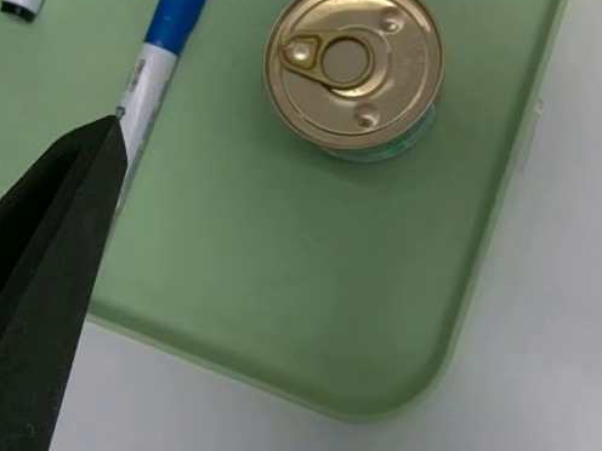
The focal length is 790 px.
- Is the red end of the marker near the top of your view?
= No, that end is blue.
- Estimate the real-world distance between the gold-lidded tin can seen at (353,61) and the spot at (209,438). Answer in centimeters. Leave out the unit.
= 15.6
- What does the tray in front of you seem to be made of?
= Green plastic
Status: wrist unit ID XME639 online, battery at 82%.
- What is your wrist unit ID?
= My wrist unit ID is XME639.
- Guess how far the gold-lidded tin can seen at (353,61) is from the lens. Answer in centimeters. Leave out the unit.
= 28.4
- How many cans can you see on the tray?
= There is one can on the tray.
